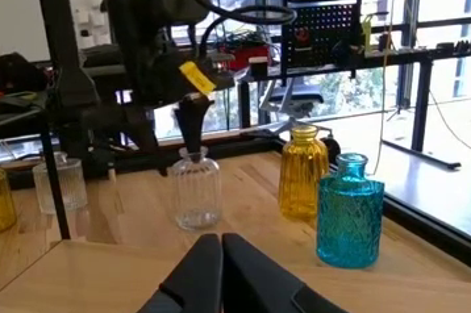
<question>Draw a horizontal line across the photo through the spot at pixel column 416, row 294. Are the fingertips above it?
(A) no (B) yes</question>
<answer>(B) yes</answer>
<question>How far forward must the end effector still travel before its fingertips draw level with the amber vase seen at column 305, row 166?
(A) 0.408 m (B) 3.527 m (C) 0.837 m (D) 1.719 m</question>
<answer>(A) 0.408 m</answer>
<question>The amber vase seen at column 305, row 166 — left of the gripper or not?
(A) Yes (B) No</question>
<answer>(B) No</answer>
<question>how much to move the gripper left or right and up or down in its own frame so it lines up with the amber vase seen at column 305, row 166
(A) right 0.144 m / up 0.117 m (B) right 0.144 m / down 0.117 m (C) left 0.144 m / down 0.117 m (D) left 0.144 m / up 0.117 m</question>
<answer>(B) right 0.144 m / down 0.117 m</answer>
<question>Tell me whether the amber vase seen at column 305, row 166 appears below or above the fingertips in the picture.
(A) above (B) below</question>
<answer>(A) above</answer>
